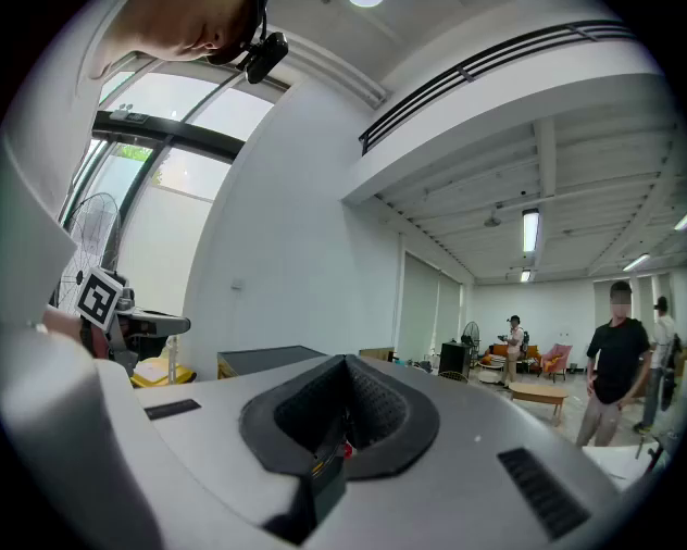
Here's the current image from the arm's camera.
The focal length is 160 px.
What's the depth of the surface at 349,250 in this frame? approx. 1861 millimetres
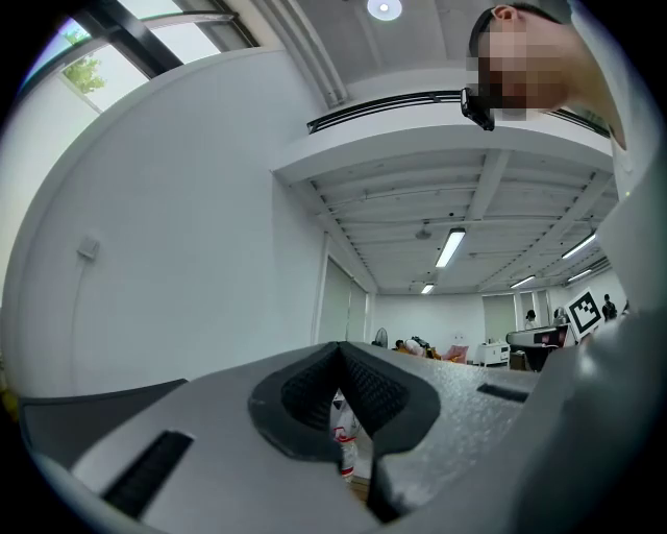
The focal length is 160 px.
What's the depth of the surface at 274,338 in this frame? approx. 1233 millimetres
